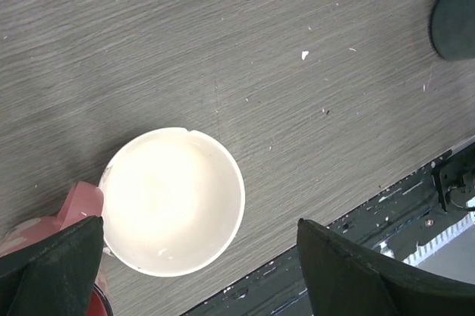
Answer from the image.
Input: Would a small move of the gripper to the camera's right take it farther from the pink cup at pixel (85, 197)?
A. no B. yes
Output: B. yes
Input: A person stands in front of the camera, facing it. Which of their hands, left or right, is farther from the pink cup at pixel (85, 197)?
A. left B. right
Output: A. left
